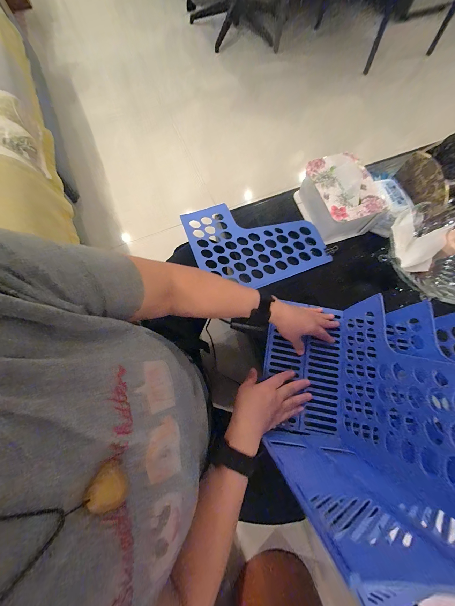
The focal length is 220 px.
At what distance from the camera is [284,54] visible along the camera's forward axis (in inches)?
53.44

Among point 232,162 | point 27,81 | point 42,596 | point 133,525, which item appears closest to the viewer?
point 42,596

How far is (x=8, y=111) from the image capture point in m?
0.677

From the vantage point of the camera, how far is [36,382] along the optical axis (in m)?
0.140

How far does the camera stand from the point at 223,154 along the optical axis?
1847 mm

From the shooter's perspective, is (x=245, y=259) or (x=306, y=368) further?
(x=245, y=259)

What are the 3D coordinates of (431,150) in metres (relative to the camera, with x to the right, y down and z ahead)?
(0.445, -0.333, 0.470)

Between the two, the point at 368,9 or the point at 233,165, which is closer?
the point at 368,9

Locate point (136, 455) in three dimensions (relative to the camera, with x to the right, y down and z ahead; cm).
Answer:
(-7.8, 13.1, 18.4)

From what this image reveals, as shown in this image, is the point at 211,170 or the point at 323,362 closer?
the point at 323,362

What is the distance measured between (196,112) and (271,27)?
642mm

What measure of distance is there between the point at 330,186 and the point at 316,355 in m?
0.365

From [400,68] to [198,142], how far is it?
1376 millimetres

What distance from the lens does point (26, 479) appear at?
0.125m

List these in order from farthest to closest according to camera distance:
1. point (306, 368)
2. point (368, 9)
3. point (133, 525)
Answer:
1. point (368, 9)
2. point (306, 368)
3. point (133, 525)

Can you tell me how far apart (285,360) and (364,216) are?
1.122 feet

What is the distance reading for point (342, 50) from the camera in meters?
1.244

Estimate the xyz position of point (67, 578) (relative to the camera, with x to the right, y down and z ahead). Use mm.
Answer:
(-94, 163, 127)

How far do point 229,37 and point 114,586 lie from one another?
226.2 centimetres

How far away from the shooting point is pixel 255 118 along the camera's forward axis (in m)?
1.589

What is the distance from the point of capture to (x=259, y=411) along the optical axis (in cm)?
35.8

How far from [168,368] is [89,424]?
0.100 metres

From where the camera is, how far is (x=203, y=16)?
138.7 centimetres
